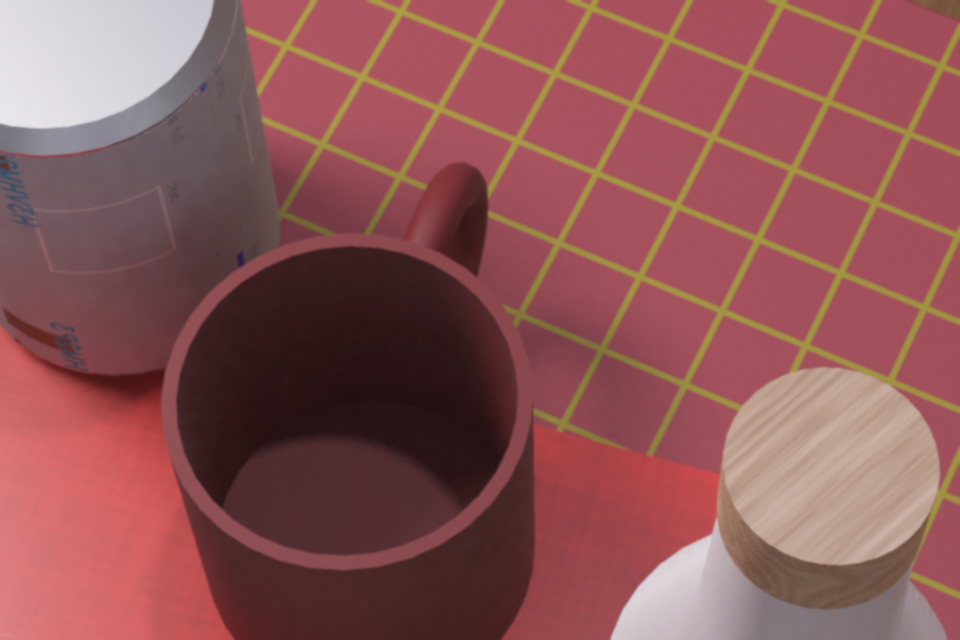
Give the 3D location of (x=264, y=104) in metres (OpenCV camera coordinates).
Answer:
(-0.054, -0.054, 0.683)

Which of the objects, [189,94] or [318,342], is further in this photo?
[318,342]

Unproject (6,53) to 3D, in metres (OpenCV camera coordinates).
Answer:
(-0.096, -0.054, 0.560)

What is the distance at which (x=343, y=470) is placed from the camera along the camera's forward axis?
0.632 meters

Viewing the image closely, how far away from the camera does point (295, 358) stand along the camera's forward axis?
0.611 meters

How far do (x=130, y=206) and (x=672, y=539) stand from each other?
14.7cm

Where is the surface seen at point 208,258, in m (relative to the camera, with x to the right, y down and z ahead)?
(-0.061, -0.014, 0.613)

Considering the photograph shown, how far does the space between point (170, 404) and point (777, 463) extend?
0.665ft

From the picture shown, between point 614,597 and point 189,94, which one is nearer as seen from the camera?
point 189,94

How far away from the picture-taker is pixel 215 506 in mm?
546

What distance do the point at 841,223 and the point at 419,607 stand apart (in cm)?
16.3

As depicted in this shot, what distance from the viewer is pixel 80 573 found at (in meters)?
0.626

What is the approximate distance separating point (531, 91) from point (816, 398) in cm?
30.6

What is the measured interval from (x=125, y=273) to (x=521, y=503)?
0.338 ft

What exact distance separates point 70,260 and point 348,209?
0.096 metres

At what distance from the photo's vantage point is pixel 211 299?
56.7 centimetres

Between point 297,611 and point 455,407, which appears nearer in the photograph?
point 297,611

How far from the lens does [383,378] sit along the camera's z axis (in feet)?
2.061

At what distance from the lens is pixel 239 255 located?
62.6 cm

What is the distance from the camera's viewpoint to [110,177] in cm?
56.4

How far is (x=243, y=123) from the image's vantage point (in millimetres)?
594
